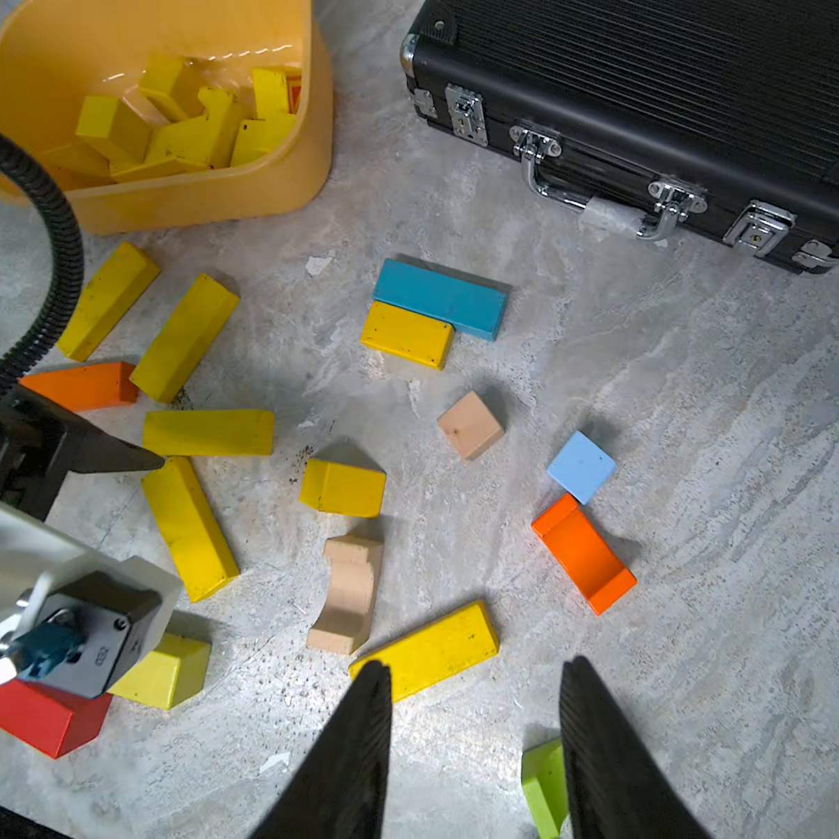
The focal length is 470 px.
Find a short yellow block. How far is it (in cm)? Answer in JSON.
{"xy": [161, 374], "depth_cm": 33.7}
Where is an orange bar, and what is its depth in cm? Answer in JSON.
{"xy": [585, 557], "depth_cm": 29.0}
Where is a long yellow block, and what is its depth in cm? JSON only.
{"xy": [445, 648], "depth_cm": 28.7}
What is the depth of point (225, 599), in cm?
32.1
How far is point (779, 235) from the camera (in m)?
0.271
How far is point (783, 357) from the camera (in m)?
0.305
